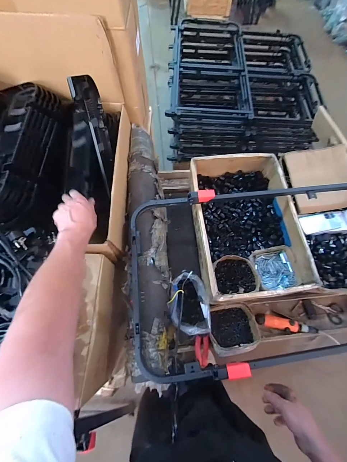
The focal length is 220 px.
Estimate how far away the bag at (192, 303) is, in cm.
74.0
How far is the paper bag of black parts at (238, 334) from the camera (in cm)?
75.3
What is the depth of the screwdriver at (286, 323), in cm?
79.9
